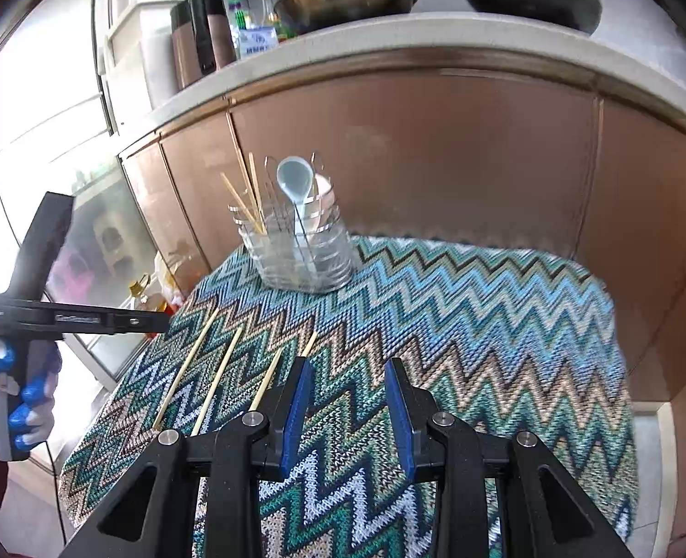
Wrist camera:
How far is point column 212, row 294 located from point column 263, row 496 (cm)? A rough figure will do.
31 centimeters

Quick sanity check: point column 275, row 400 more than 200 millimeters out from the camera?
no

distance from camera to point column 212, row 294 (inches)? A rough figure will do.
16 inches

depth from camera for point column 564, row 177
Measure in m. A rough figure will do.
0.27 meters

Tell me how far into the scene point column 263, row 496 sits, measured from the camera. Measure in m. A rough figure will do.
0.17 meters

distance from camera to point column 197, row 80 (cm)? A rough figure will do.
43 centimeters

